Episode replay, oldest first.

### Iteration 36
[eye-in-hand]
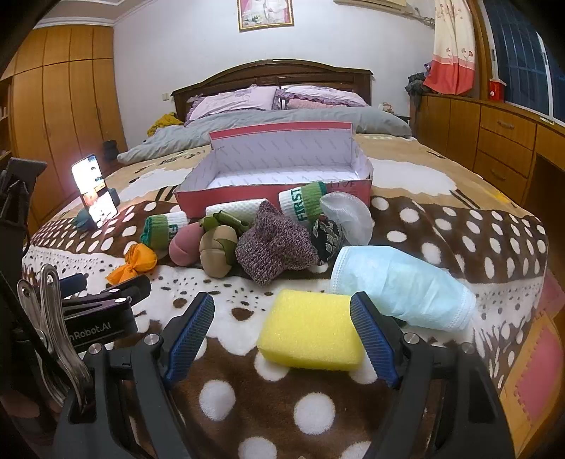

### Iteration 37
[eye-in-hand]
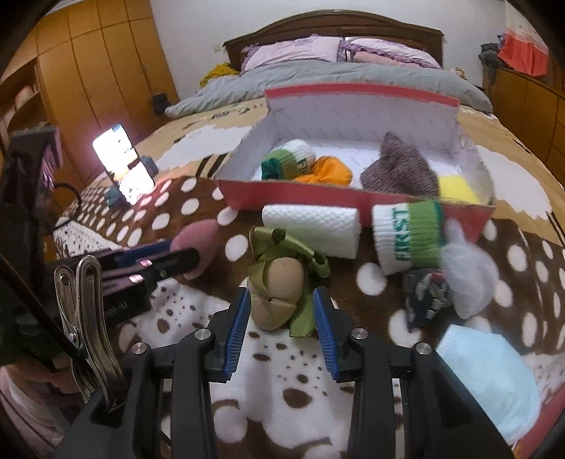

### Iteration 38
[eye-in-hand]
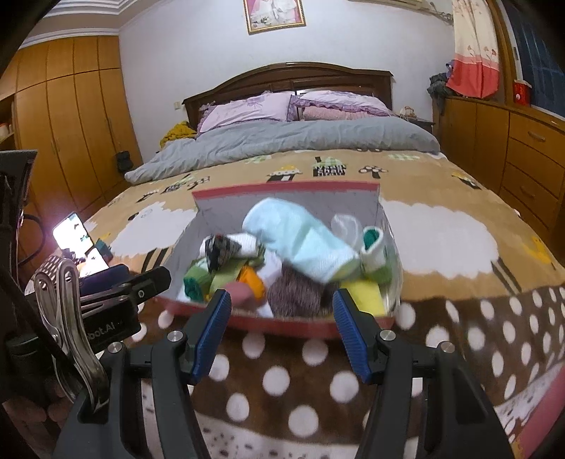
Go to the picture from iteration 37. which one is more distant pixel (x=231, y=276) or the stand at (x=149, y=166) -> The stand at (x=149, y=166).
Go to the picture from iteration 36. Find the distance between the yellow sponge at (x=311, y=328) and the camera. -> Roughly 0.132m.
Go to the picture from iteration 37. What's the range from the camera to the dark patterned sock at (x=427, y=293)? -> Roughly 0.111m.
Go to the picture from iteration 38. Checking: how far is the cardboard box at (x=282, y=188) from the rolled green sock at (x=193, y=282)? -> Roughly 0.164m.
